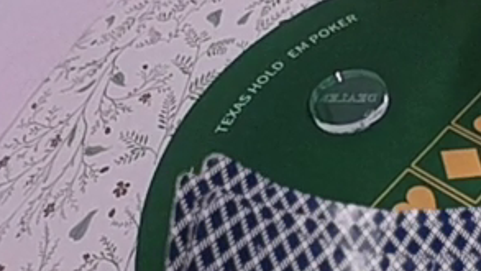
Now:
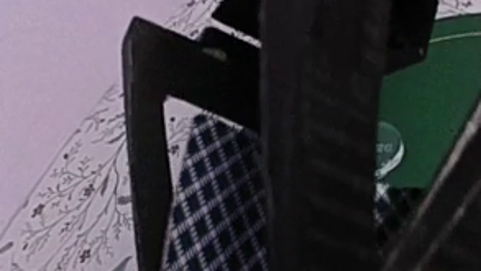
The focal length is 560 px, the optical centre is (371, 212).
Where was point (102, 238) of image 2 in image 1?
[67, 191]
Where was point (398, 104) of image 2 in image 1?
[384, 54]
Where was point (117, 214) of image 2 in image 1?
[83, 165]
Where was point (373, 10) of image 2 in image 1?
moved
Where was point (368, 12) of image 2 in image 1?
moved
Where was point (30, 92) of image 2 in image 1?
out of view
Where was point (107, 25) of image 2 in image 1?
out of view
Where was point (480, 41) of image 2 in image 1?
out of view
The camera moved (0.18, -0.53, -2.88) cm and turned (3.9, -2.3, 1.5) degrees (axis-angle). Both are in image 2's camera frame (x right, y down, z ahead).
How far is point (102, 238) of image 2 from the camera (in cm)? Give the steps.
In image 1: (67, 191)
Lens distortion: too large to triangulate
Depth ≈ 48.7 cm
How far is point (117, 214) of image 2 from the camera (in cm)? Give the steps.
In image 1: (83, 165)
Lens distortion: too large to triangulate
Depth ≈ 50.3 cm
